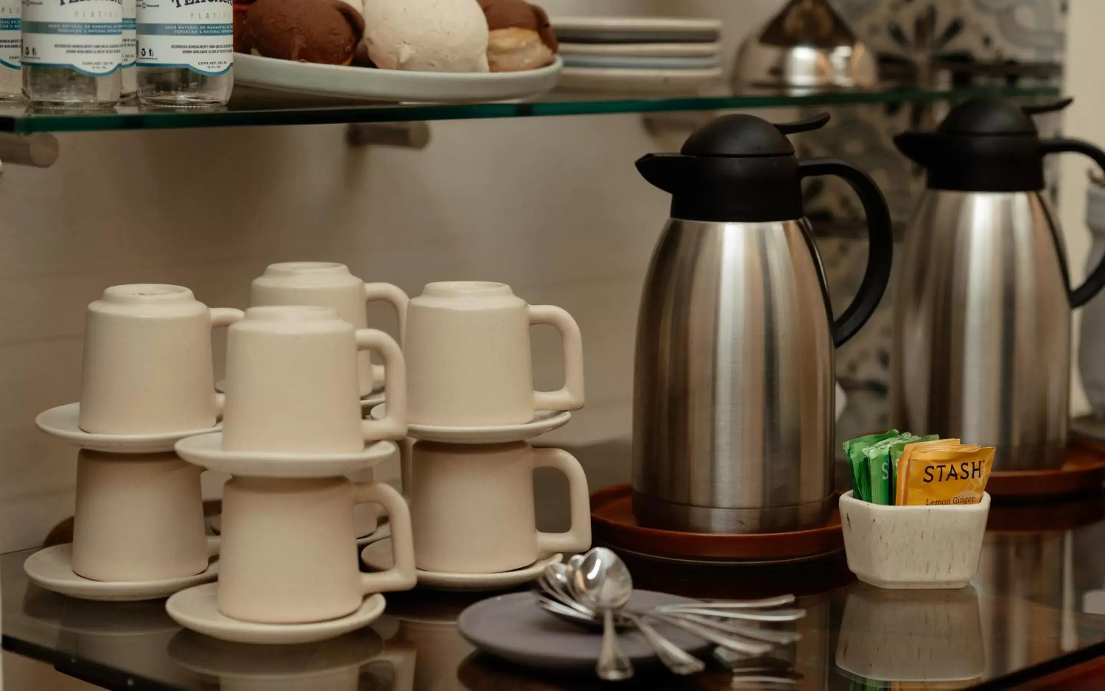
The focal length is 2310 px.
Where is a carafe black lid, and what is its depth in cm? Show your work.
Location: (734, 171)
Edges: (645, 178), (827, 121)
Apparent span = sqrt((827 - 645)**2 + (178 - 121)**2) = 191 px
Actual span ~ 12.9 cm
Distance from the camera = focal length * actual span / apparent span = 2310 * 12.9 / 191 = 156.0 cm
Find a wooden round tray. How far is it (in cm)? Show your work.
Location: (704, 544)
Edges: (591, 524), (841, 548)
Apparent span = sqrt((841 - 591)**2 + (548 - 524)**2) = 251 px
Actual span ~ 17.1 cm
Distance from the camera = focal length * actual span / apparent span = 2310 * 17.1 / 251 = 157.4 cm
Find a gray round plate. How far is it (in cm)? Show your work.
Location: (557, 635)
Edges: (460, 630), (710, 643)
Apparent span = sqrt((710 - 460)**2 + (643 - 630)**2) = 250 px
Actual span ~ 14.8 cm
Distance from the camera = focal length * actual span / apparent span = 2310 * 14.8 / 250 = 136.8 cm
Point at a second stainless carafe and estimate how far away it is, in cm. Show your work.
Location: (743, 334)
Edges: (726, 529), (759, 118)
Apparent span = sqrt((759 - 726)**2 + (529 - 118)**2) = 412 px
Actual span ~ 28.1 cm
Distance from the camera = focal length * actual span / apparent span = 2310 * 28.1 / 412 = 157.6 cm
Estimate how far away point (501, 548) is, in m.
1.48
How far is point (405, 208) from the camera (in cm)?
189.6
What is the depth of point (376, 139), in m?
1.85
